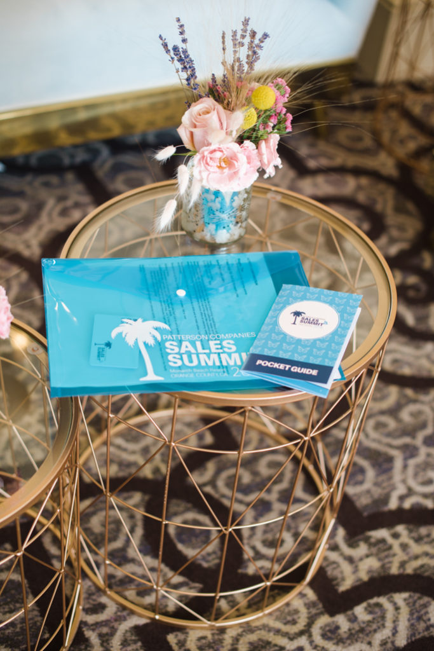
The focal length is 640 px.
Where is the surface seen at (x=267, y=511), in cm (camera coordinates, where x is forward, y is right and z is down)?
(117, 9, 34)

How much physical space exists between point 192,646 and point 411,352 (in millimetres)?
824

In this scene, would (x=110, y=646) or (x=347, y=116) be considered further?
(x=347, y=116)

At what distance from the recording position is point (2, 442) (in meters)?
1.06

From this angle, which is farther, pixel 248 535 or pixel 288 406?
pixel 288 406

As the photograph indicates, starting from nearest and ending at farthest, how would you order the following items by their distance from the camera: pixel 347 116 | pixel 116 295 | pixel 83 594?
pixel 116 295 → pixel 83 594 → pixel 347 116

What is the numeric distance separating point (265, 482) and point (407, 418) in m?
0.36

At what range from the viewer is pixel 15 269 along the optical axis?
5.08 feet

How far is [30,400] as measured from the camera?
1137mm

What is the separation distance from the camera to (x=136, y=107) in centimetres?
175

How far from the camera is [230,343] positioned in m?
0.82

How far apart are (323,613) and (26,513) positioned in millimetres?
537

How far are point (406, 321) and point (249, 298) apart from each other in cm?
78

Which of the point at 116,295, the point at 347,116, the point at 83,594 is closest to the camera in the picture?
the point at 116,295

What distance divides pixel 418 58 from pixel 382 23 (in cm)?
20

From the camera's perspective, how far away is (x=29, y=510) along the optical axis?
44.6 inches

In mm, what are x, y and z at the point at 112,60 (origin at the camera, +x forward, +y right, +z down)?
(1665, -271, -688)

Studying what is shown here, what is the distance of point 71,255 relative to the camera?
3.14 ft

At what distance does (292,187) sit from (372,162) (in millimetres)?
326

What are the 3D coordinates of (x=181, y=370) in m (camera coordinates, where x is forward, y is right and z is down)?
(0.77, -0.04, 0.05)

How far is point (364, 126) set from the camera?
84.0 inches

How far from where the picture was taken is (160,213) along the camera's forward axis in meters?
0.96

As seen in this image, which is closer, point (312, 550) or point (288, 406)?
point (312, 550)
